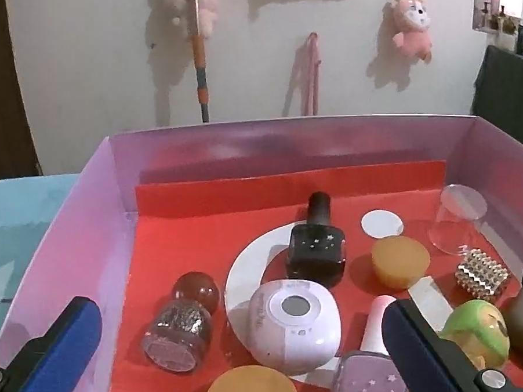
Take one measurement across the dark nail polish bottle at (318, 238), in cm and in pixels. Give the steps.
Real size ≈ 3.2 cm
Endpoints: (292, 233), (344, 244)
Size in the image = √((344 − 292)² + (244 − 233)²) = 53 px
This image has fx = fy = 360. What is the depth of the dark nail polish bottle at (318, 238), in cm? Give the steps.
Depth = focal length × real size / size in the image = 360 × 3.2 / 53 = 21.7 cm
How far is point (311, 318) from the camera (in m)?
0.156
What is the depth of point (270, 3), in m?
1.028
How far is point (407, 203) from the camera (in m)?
0.260
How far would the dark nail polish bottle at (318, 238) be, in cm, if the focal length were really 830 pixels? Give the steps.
Depth = focal length × real size / size in the image = 830 × 3.2 / 53 = 50.1 cm
